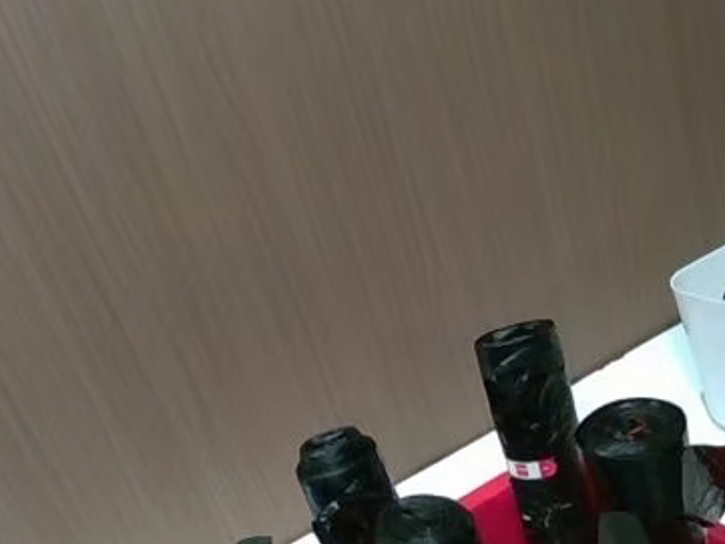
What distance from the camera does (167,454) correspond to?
54.9cm

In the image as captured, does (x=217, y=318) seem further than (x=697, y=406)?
No

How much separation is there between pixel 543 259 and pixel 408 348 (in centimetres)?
14.0

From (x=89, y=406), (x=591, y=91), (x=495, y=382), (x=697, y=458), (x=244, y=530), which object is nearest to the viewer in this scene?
(x=697, y=458)

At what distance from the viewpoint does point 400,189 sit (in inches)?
23.30

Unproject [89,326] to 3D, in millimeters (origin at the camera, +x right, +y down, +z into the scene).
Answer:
(-175, 35, 517)

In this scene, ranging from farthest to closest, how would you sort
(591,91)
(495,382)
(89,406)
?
(591,91)
(89,406)
(495,382)

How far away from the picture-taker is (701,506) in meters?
0.300

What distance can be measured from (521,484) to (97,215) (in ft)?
1.011

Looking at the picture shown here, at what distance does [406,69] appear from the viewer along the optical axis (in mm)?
579

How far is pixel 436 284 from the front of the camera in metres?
0.617

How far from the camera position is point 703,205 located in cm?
71.8

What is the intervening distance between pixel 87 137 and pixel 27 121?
1.37 inches

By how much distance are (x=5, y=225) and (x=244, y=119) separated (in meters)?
0.163

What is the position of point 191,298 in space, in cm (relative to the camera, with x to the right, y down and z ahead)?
(-11.5, 1.8, 54.2)

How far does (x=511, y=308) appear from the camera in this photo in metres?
0.650

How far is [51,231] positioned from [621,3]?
0.472 metres

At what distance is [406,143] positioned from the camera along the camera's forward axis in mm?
588

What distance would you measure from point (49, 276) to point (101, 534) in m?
0.179

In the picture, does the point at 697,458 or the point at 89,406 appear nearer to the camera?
the point at 697,458

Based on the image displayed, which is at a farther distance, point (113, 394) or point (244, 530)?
point (244, 530)

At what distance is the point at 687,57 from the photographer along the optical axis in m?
0.679

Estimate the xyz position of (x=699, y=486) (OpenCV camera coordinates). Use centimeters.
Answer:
(13.2, 8.4, 29.9)
